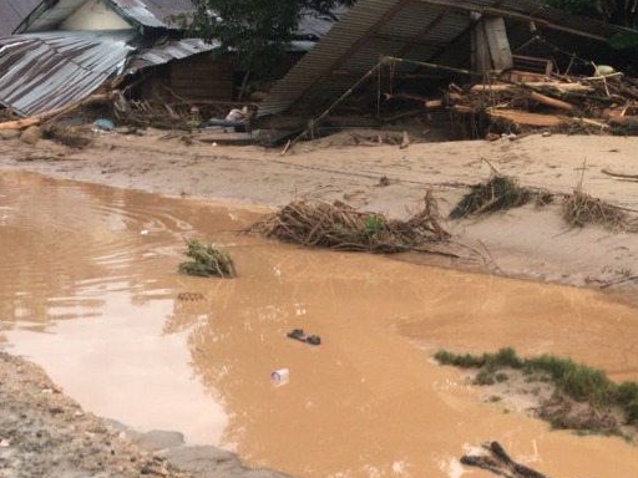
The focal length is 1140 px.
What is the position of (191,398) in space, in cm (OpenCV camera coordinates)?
(-71, 90, 664)

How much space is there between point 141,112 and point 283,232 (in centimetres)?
1215

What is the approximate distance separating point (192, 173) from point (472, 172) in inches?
224

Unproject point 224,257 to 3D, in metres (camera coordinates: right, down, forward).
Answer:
(-0.84, 0.16, 10.66)

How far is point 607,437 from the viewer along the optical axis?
5.77m

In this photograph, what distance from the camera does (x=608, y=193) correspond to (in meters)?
11.0

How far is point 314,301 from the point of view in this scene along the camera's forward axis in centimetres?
950

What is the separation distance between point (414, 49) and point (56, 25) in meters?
15.7

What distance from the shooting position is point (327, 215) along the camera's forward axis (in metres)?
11.9

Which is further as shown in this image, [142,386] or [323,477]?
[142,386]

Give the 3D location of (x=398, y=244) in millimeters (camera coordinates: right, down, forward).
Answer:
(797, 56, 11463)

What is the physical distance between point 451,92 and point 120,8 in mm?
11786

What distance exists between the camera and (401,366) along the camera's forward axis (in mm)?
7287

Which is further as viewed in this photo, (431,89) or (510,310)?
(431,89)

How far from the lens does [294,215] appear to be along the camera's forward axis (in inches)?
480

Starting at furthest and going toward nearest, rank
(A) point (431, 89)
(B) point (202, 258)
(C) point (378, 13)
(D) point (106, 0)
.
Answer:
1. (D) point (106, 0)
2. (A) point (431, 89)
3. (C) point (378, 13)
4. (B) point (202, 258)

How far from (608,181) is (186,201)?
6.77 metres

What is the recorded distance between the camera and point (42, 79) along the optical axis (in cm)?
2618

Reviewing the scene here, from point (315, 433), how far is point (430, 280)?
4481mm

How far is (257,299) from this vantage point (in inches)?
378

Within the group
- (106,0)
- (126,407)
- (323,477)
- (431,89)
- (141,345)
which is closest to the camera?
(323,477)

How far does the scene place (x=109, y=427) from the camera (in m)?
5.98

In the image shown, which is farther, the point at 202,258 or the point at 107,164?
the point at 107,164
